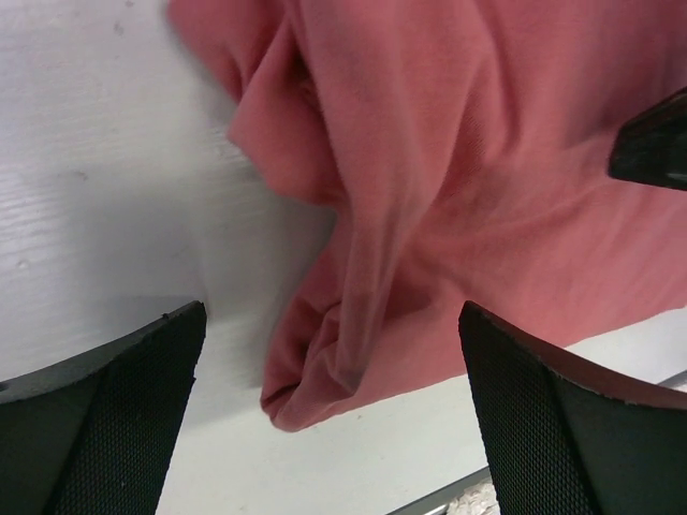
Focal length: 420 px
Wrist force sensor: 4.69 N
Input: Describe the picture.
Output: A crumpled reddish-pink cloth lies on a pale surface, with dark gripper fingers reaching in at the edges.
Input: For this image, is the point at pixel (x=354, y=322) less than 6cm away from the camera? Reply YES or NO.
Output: NO
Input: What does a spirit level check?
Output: It checks whether a surface is perfectly horizontal or vertical.
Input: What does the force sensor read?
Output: 4.69 N
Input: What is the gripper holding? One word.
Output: Nothing
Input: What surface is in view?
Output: It is a smooth, pale white or grey surface, like a tabletop.
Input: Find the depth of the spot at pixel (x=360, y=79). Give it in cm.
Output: approximately 9.0cm
